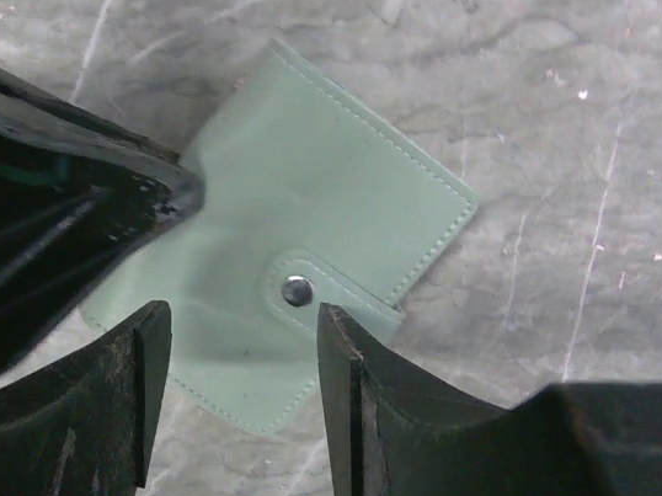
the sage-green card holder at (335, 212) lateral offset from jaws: 1.1 inches to the right
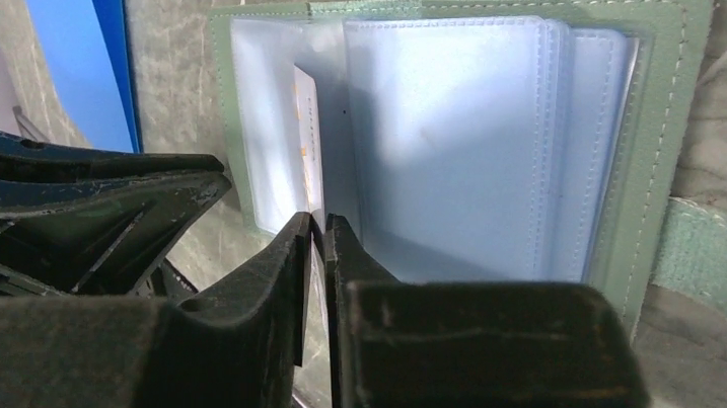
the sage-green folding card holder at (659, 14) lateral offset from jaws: 2.6 inches to the right
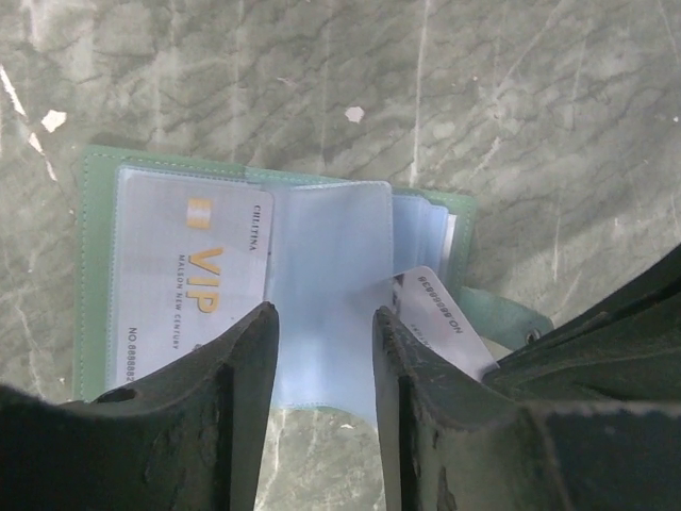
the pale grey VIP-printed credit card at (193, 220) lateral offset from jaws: 2.1 inches to the left
